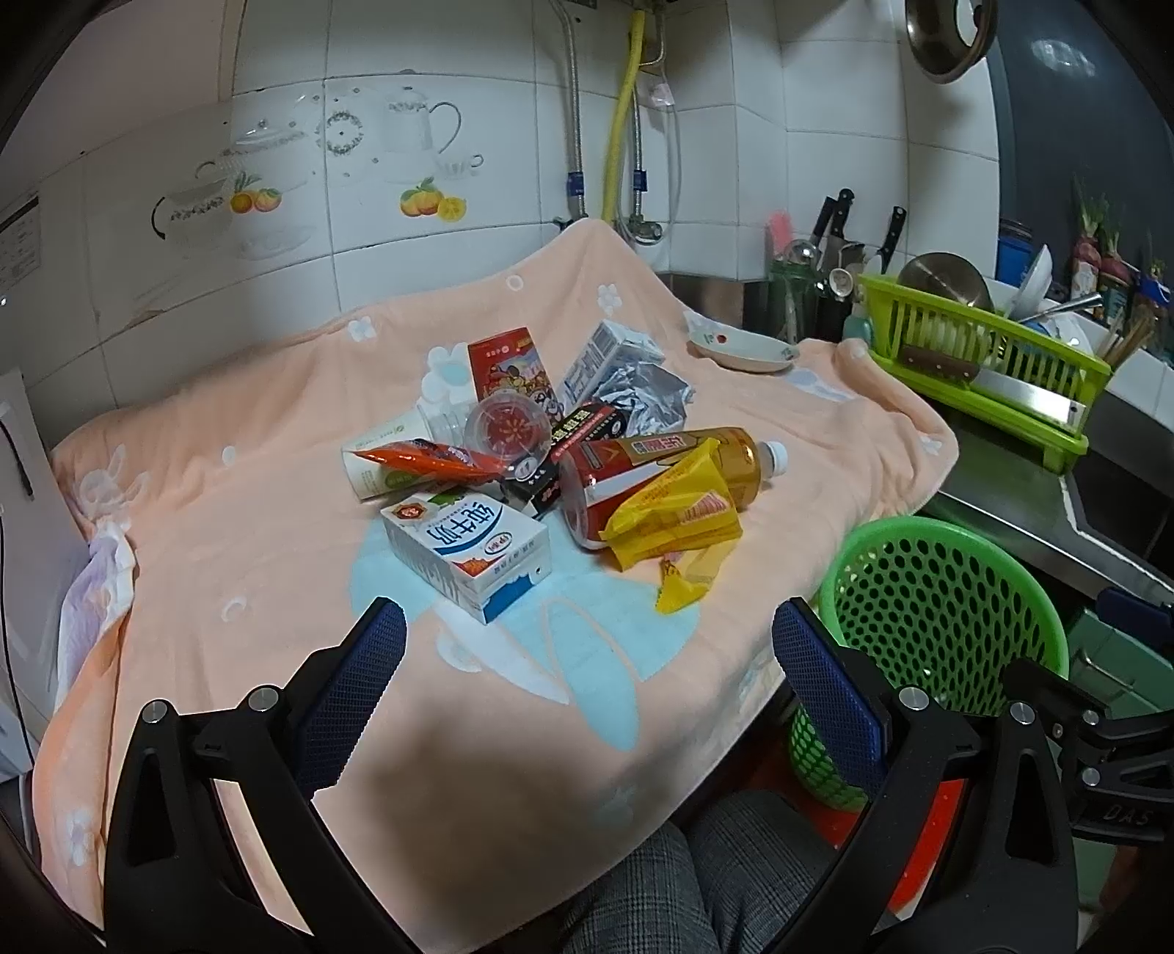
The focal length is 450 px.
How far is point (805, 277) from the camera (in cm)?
70.4
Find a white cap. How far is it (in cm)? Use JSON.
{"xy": [772, 455], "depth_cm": 34.4}
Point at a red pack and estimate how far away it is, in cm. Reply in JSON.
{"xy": [503, 362], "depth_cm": 36.4}
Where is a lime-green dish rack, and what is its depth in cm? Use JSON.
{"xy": [907, 316], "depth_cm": 49.3}
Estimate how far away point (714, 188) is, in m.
0.705
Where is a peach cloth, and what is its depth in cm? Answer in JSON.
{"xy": [503, 773], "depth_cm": 17.8}
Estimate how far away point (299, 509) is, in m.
0.363
